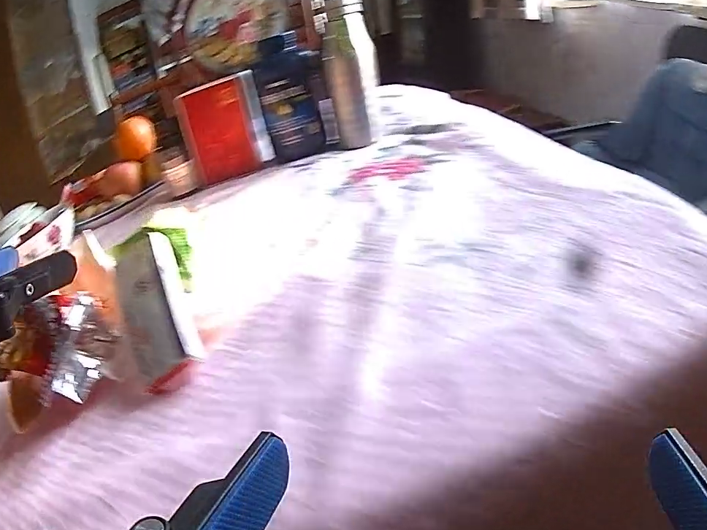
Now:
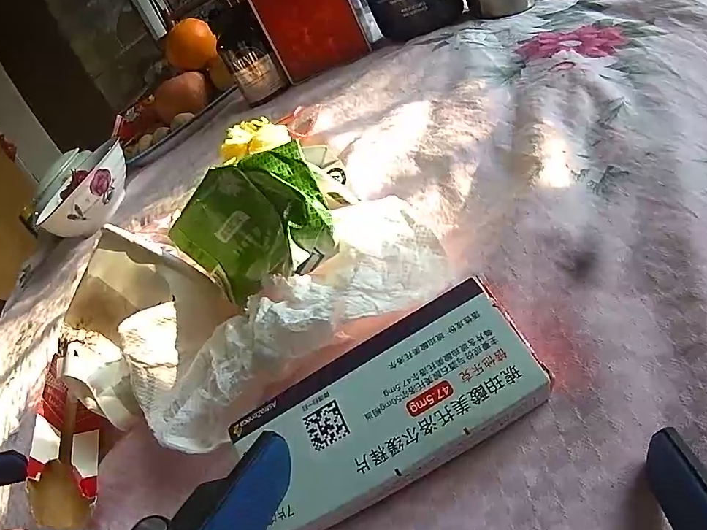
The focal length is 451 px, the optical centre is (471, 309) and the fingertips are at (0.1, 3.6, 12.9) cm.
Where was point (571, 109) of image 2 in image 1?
[356, 215]
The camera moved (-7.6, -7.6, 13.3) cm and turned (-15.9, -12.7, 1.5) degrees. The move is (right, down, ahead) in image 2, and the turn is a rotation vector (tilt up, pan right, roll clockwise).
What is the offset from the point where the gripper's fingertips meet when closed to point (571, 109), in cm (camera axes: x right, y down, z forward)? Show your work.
Match in image 1: (356, 215)
Lens distortion: too large to triangulate
Depth ≈ 22.7 cm
Right of the camera ≈ 5.6 cm
Down from the camera ≈ -11.1 cm
From the fingertips = (right, down, depth) - fingertips = (5.6, -11.1, 22.7) - (0.1, 3.6, 12.9) = (5.5, -14.7, 9.8) cm
Would the fingertips close on that exact spot? no
